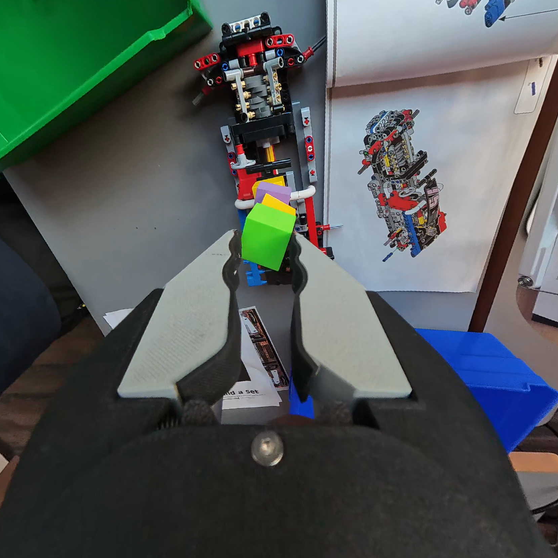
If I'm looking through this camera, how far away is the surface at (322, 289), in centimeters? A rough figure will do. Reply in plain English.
The camera is separated from the surface at (322, 289) by 10 cm.

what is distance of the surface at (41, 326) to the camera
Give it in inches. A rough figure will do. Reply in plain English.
The surface at (41, 326) is at a depth of 14 in.

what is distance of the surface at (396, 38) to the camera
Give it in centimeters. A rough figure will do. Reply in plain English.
The distance from the camera to the surface at (396, 38) is 20 cm.

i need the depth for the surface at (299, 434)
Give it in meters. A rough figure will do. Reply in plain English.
Relative to the camera, the surface at (299, 434) sits at a depth of 0.05 m.

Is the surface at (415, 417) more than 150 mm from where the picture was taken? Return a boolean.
False

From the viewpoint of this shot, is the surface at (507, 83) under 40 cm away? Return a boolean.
True

